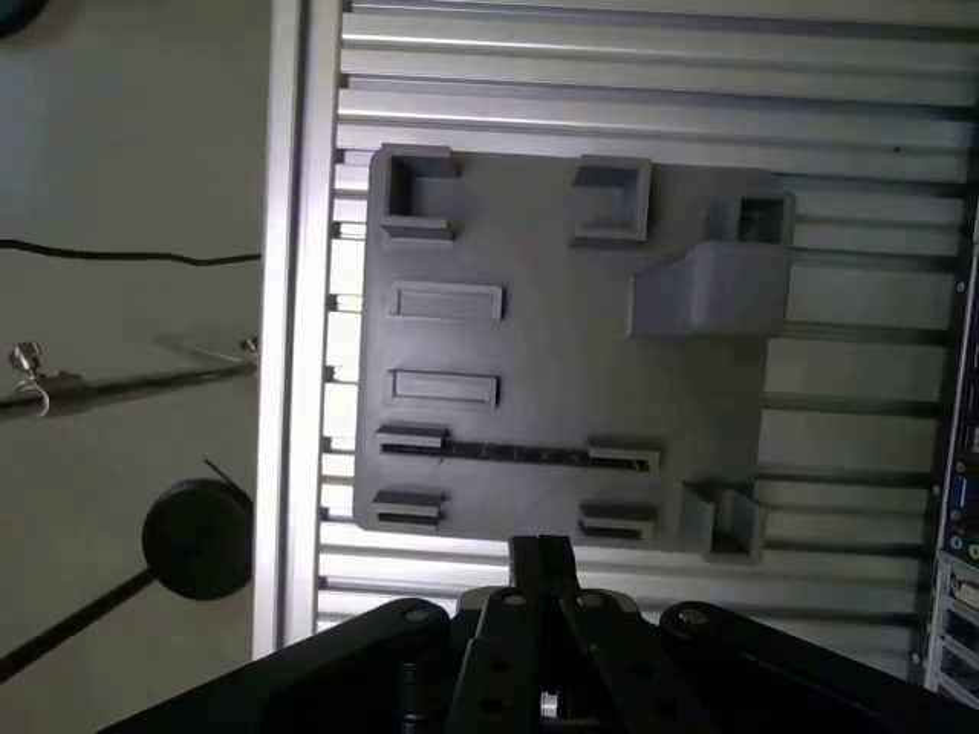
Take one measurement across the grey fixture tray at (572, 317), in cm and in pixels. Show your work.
Physical size ≈ 21.5 cm
Opposite edges: (363, 332), (764, 366)
Size in pixels = √((764 − 363)² + (366 − 332)²) = 402 px
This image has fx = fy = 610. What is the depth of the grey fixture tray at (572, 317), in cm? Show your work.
Distance = focal length × physical size / size in pixels = 610 × 21.5 / 402 = 32.6 cm
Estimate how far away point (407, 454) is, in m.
0.319
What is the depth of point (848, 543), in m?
0.332
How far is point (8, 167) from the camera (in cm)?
111.5
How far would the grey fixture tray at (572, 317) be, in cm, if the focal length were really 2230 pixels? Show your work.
Distance = focal length × physical size / size in pixels = 2230 × 21.5 / 402 = 119.3 cm
